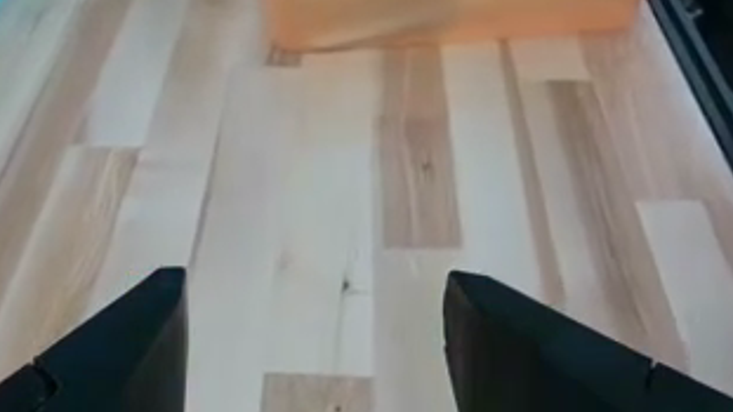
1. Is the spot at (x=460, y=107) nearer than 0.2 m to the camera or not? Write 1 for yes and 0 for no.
0
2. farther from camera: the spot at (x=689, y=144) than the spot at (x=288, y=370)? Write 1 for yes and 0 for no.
1
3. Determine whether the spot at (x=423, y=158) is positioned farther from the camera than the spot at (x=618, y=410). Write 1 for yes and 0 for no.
1
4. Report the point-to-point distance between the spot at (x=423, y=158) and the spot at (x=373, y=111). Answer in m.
0.050 m
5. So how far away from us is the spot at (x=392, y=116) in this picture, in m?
0.456 m
